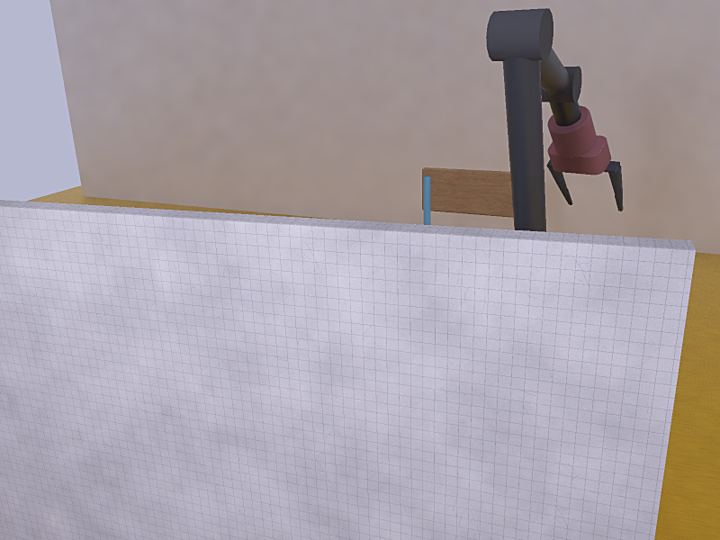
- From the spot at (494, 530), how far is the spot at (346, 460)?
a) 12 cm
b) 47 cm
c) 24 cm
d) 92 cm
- a) 12 cm
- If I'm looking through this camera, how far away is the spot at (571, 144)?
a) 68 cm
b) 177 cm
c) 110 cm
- c) 110 cm
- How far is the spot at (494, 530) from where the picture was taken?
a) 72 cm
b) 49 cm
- b) 49 cm
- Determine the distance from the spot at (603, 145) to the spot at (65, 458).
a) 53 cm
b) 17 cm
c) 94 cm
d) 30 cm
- c) 94 cm
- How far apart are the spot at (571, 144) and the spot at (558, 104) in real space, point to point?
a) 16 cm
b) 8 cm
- b) 8 cm
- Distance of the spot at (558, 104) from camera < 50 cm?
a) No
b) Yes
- a) No
